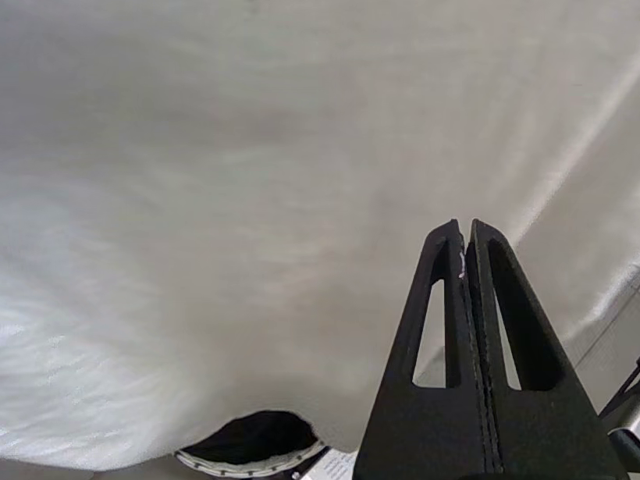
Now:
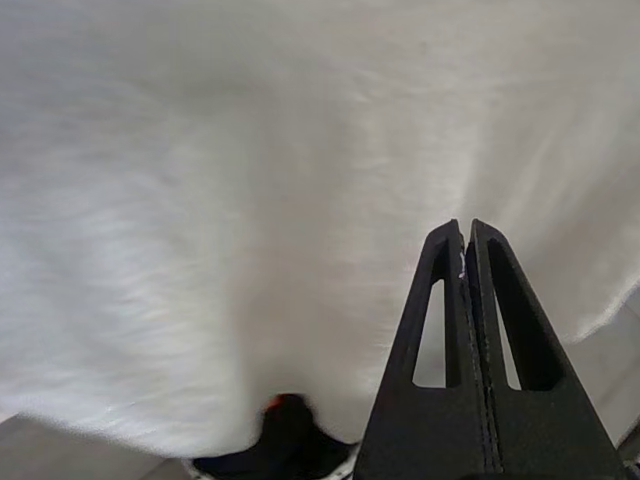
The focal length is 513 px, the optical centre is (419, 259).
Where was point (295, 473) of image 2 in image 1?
[276, 445]
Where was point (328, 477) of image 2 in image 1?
[311, 447]
